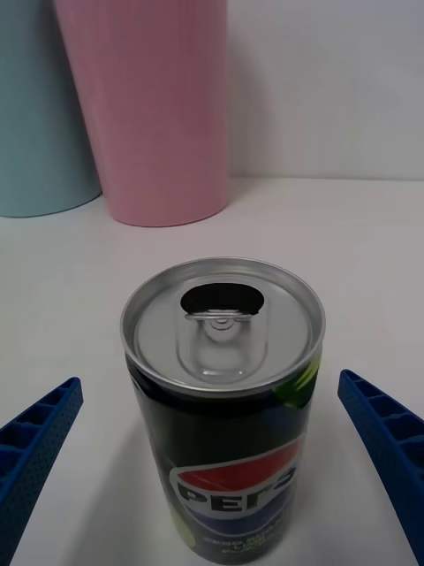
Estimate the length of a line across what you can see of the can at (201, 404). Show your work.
Actual size: about 4.7 cm
Opposite edges: (136, 392), (306, 425)
Size in pixels = sqrt((306 - 136)^2 + (425 - 392)^2) = 173 px
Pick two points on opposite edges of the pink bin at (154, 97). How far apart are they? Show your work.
Actual size: about 14.0 cm
Opposite edges: (83, 113), (225, 113)
Size in pixels = 225 - 83 = 142 px
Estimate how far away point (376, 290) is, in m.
0.262
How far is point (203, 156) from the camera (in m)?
0.349
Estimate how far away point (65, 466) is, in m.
0.163
